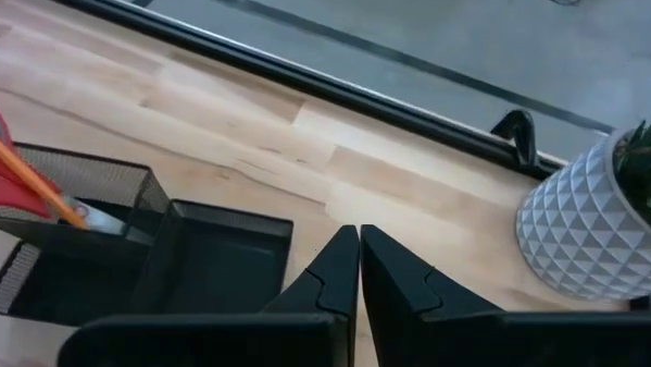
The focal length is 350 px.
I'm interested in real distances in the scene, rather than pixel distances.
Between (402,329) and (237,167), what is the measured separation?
0.33 meters

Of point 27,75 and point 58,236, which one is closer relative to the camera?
point 58,236

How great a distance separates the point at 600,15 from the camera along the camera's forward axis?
2.12m

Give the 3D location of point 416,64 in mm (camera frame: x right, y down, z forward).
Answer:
(446, -579, 1723)

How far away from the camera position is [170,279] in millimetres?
310

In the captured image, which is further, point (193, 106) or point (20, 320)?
point (193, 106)

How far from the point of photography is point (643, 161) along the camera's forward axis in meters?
0.26

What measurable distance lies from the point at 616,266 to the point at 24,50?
631mm

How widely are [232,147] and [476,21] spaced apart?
78.88 inches

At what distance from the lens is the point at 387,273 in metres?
0.07

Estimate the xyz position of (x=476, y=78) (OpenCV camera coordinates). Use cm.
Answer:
(74.6, -51.5, 173.1)

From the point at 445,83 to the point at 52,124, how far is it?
1.63 meters

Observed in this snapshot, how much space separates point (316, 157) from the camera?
390 millimetres

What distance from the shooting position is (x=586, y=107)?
174.0cm

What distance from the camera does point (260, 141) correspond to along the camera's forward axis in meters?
0.39

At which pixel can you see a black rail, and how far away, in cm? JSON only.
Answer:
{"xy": [312, 76], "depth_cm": 42.3}

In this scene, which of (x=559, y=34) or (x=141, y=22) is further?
(x=559, y=34)

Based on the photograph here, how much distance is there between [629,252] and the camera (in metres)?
0.26
